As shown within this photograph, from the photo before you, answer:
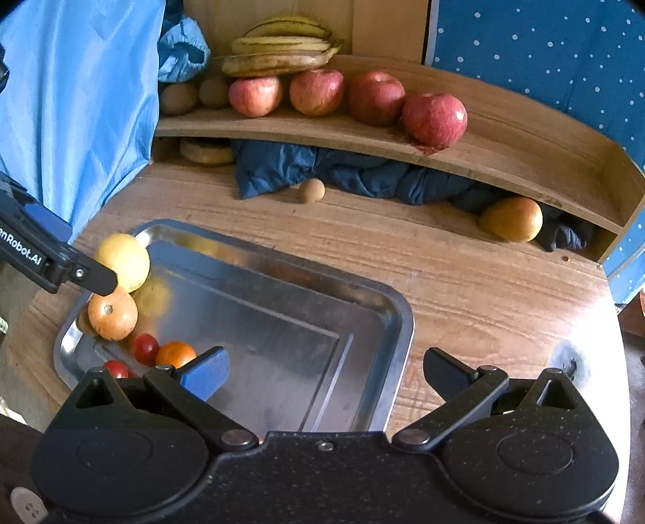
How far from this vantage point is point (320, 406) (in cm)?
20.4

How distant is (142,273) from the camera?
0.794ft

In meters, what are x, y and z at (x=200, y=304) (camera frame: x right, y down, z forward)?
(-0.114, 0.025, 0.253)

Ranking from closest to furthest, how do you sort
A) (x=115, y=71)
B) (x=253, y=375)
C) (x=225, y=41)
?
(x=253, y=375) → (x=115, y=71) → (x=225, y=41)

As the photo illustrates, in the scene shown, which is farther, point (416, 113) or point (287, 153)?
point (287, 153)

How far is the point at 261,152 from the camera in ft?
1.060

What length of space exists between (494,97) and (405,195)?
0.179 meters

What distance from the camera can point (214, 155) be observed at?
36.6cm

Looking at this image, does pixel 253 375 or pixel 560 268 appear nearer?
pixel 253 375

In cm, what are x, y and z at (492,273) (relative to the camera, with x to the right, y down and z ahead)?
(16.8, -0.3, 27.4)

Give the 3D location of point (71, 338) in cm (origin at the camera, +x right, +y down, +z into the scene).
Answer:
(-25.3, 6.2, 21.4)

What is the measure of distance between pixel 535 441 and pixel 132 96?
469mm

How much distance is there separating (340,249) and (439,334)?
0.403 ft

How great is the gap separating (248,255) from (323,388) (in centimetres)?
13.7

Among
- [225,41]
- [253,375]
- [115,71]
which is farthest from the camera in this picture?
[225,41]

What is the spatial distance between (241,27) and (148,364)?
17.18 inches

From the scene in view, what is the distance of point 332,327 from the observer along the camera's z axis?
24.1 cm

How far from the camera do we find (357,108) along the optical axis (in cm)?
29.6

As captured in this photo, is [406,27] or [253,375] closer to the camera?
[253,375]

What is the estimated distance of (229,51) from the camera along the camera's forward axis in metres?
0.333

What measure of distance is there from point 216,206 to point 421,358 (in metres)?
0.274

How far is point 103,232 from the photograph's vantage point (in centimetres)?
30.9

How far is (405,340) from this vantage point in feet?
0.722
